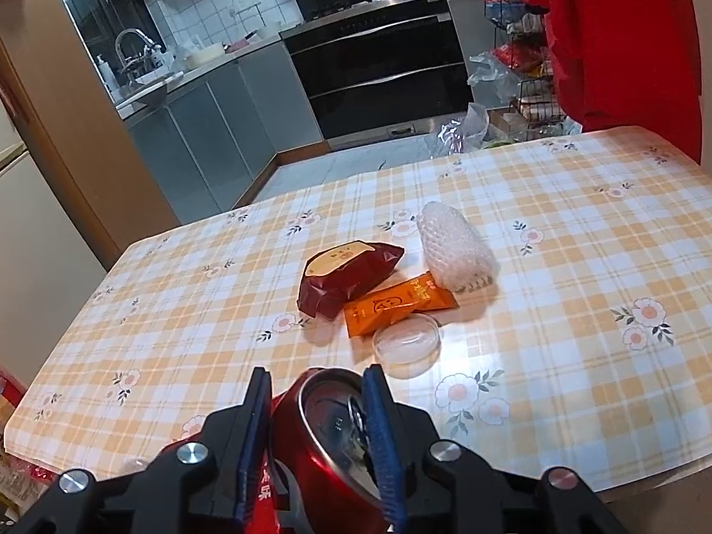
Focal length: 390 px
* **the dark red snack bag located at (348, 276) span across:** 7.0 cm.
* **the dark red snack bag located at (348, 276) max extent:** 12.7 cm.
* **straight-line distance the orange packet located at (396, 311) to the crushed red soda can located at (323, 480):** 31.0 cm.
* **which nearer the checked tablecloth located at (604, 269) or the oven located at (380, 71):** The checked tablecloth.
